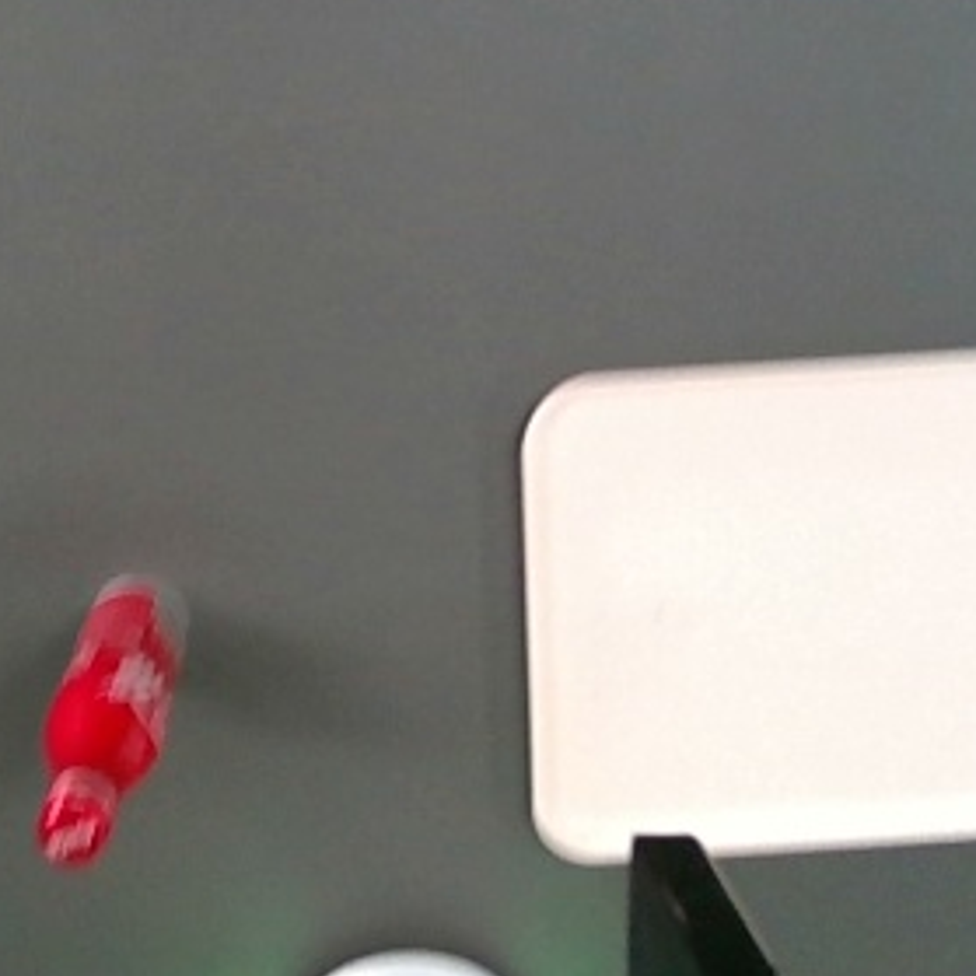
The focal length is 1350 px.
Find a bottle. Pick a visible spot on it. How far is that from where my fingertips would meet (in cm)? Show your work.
Where the fingertips would meet: pixel (218, 860), depth ≈ 15.5 cm
Bottle: pixel (113, 708), depth ≈ 57.2 cm
Ahead = object depth - fingertip depth = 57.2 - 15.5 = 41.7 cm
Right of the fingertips ≈ -7.1 cm
Down from the fingertips ≈ 7.9 cm
Total distance = √(ahead² + right² + down²) = √(41.7² + (-7.1)² + 7.9²) = 43.0 cm
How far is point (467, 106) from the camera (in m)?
0.620
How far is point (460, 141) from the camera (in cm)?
62.4
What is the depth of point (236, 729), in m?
0.704
